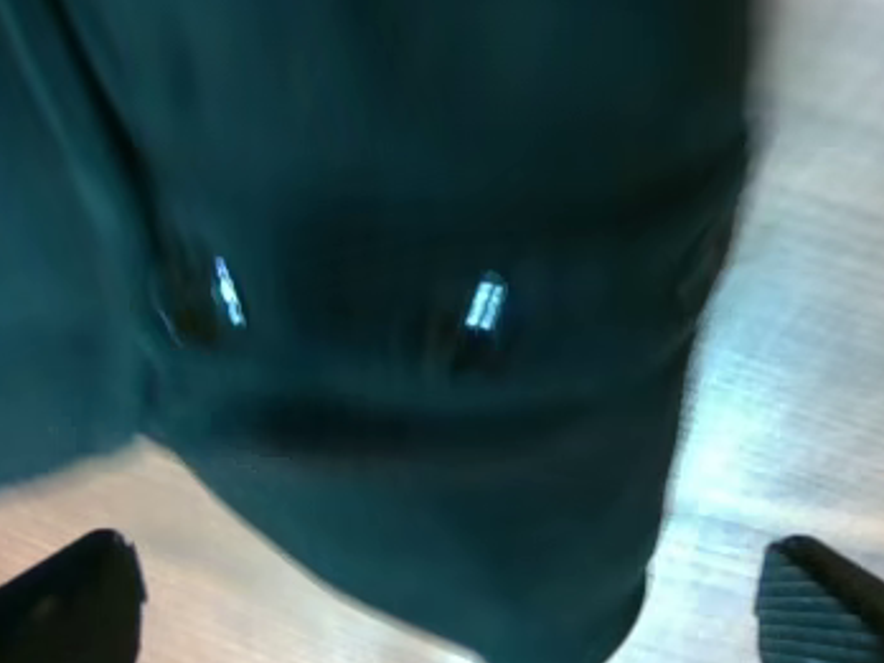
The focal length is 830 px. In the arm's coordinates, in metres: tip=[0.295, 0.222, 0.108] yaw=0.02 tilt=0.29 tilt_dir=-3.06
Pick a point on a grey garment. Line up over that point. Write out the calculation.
Grey garment: at (85, 67)
Where the gripper would land: (592, 224)
Offset right in the image ~ -0.093 m
Offset up in the image ~ 0.040 m
Image right, in the arm's axes = (cos(yaw), sin(yaw)) = (cos(0.02), sin(0.02)) = (1.000, 0.020)
Image up, in the arm's axes = (-sin(yaw), cos(yaw)) = (-0.020, 1.000)
Move = offset right * image right + offset up * image up = -0.093 * (1.000, 0.020) + 0.040 * (-0.020, 1.000) = (-0.094, 0.038) m
Goal = tip + move = (0.295, 0.222) + (-0.094, 0.038) = (0.201, 0.260) m
Distance to move = sqrt((-0.094)**2 + 0.038**2) = 0.101 m
Lined up before the move (within 0.02 m)? 0.101 >= 0.02, so no
